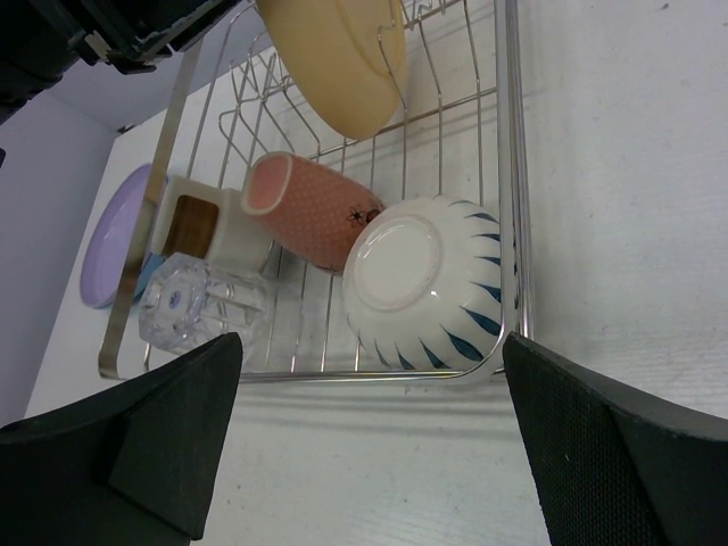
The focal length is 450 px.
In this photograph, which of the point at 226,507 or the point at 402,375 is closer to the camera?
the point at 402,375

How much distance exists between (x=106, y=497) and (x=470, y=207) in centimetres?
20.8

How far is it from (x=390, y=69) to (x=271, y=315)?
0.642 ft

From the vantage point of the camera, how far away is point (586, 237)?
26.5 centimetres

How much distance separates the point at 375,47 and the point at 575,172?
0.499ft

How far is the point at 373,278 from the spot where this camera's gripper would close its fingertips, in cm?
9.7

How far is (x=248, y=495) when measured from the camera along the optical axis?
349mm

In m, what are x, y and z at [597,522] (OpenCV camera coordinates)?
(0.044, 0.048, 0.087)

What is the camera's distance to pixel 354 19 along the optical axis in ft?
0.870

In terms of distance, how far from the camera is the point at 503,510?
0.796ft

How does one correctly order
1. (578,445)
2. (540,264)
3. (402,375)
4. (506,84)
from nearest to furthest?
(578,445)
(506,84)
(402,375)
(540,264)

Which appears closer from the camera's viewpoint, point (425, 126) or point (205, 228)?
point (205, 228)

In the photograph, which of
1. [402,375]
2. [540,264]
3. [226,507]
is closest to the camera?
[402,375]

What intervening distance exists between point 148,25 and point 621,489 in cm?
24.2

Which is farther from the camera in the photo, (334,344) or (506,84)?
(334,344)

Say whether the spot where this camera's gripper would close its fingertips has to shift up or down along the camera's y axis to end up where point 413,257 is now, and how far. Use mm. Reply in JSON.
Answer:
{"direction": "up", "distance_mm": 30}

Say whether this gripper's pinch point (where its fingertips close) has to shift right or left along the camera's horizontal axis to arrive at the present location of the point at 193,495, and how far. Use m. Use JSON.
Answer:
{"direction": "left", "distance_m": 0.043}

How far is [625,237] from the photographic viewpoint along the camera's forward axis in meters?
0.253

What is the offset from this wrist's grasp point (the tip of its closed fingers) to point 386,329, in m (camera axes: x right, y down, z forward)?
(0.008, 0.008, 0.087)

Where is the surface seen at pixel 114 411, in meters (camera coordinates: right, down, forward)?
(-0.048, 0.024, 0.082)

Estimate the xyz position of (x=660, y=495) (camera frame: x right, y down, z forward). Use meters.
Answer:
(0.044, 0.033, 0.068)

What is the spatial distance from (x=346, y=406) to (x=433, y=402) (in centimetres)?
7.0

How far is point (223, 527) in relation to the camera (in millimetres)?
352

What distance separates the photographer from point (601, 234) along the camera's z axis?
10.27 inches

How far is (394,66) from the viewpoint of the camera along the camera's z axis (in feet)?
1.046

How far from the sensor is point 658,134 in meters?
0.261

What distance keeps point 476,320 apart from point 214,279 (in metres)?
0.168
